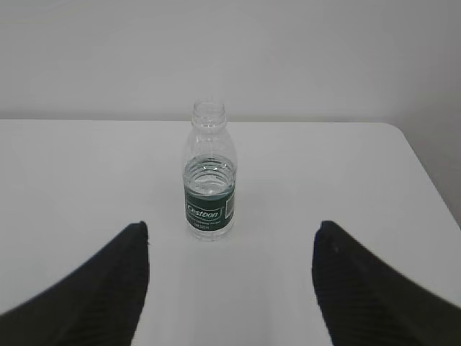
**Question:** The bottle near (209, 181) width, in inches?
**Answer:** That'd be about 2.2 in.

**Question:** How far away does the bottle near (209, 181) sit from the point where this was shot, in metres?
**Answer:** Close to 0.369 m.

